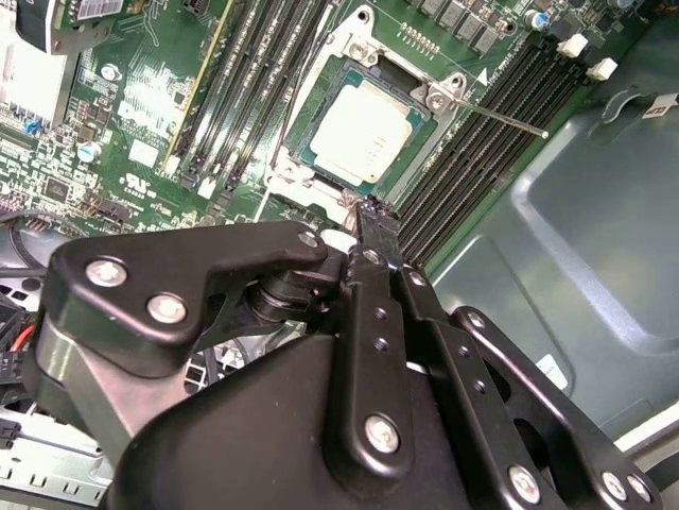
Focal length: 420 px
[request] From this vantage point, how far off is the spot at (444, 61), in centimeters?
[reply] About 20.3 cm.
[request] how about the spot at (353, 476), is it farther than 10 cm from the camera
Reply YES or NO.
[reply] NO.
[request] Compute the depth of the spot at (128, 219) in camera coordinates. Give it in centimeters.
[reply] About 24.6 cm.
